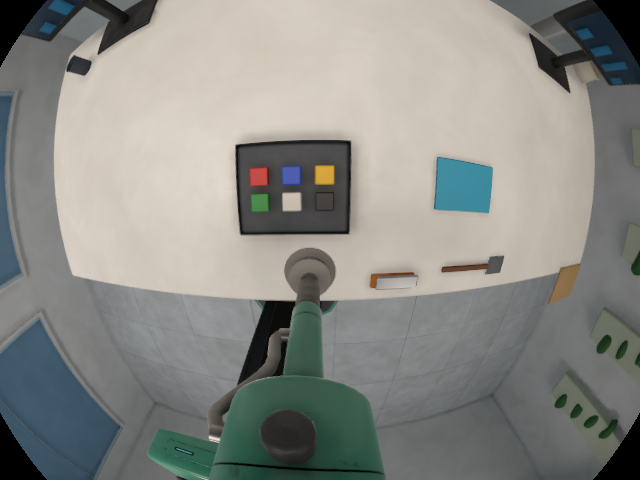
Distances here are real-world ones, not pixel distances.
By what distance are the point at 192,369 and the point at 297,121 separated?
7.934 ft

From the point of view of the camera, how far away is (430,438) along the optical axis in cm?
178.4

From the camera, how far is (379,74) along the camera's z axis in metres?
0.36

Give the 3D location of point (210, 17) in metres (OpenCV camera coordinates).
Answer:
(-0.272, -0.552, 0.289)

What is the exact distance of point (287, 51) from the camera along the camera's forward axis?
0.34 m

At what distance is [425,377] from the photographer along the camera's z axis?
1795mm

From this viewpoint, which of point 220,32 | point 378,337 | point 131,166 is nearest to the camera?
point 220,32

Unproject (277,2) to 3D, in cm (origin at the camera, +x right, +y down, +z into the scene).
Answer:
(-10.0, -56.1, 29.0)

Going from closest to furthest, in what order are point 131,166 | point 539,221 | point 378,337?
point 131,166
point 539,221
point 378,337

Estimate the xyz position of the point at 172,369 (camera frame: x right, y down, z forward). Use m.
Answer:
(-1.636, 1.436, 1.743)

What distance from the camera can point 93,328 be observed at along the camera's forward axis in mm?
1378

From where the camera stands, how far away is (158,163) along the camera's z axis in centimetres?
40.2

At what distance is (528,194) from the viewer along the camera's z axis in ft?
1.43

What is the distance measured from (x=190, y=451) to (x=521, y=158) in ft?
3.29

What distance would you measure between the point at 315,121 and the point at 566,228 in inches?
39.90

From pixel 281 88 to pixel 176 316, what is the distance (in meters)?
1.88

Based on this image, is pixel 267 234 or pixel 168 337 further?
pixel 168 337

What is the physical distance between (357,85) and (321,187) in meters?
0.23

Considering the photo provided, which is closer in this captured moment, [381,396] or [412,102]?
[412,102]

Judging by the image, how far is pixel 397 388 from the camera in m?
1.82

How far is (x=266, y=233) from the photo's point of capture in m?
0.44

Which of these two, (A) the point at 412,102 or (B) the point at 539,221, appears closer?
(A) the point at 412,102

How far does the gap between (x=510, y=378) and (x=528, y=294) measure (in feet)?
5.23
